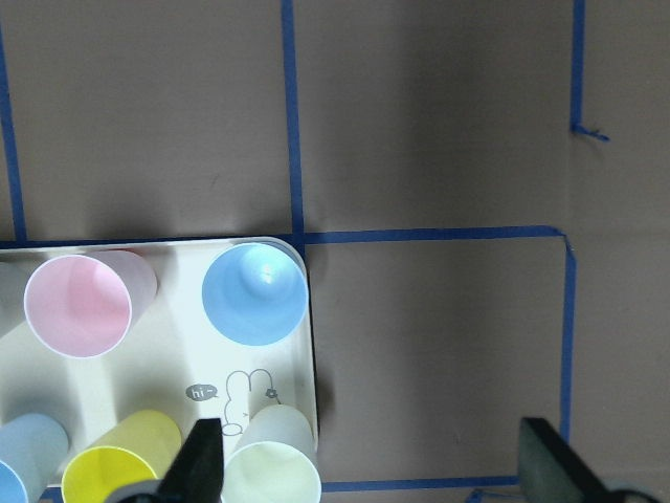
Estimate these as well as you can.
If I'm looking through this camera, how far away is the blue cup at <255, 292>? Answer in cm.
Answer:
42.9 cm
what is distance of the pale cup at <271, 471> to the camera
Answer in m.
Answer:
0.435 m
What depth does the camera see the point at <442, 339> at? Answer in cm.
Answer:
44.1 cm
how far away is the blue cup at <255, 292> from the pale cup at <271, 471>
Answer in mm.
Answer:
161 mm
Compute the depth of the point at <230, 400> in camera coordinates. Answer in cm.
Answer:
44.7 cm
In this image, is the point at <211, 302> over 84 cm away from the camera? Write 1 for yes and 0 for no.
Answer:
0
